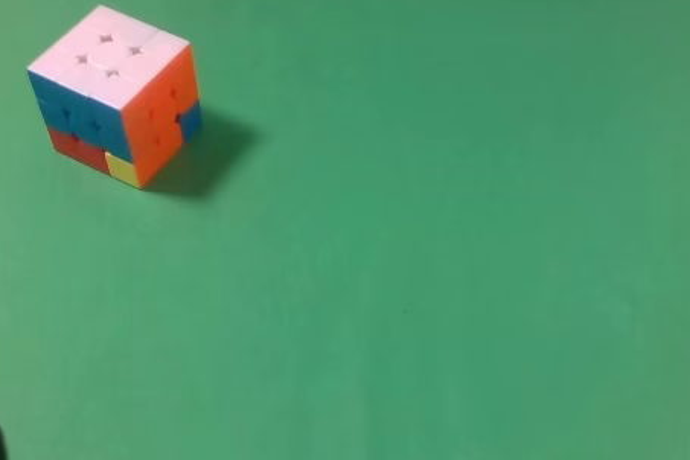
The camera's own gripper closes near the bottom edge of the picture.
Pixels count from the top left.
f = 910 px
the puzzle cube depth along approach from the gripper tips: 32.4 centimetres.
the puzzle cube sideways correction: Left: 10.1 centimetres.
